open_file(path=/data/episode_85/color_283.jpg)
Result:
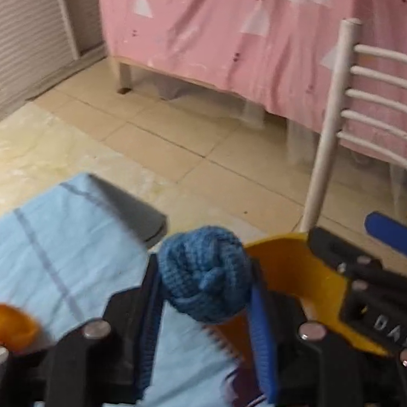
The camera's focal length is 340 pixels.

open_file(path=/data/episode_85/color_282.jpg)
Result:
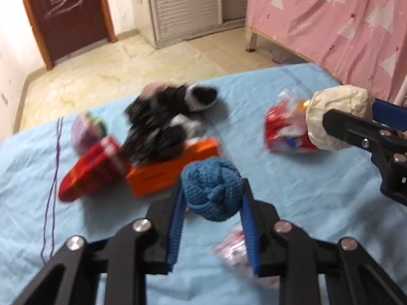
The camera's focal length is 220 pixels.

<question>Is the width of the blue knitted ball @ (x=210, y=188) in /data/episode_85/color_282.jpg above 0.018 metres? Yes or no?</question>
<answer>yes</answer>
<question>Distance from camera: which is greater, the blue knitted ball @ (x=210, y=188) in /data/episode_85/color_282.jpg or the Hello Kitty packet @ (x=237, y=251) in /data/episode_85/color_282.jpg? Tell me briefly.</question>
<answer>My answer is the Hello Kitty packet.</answer>
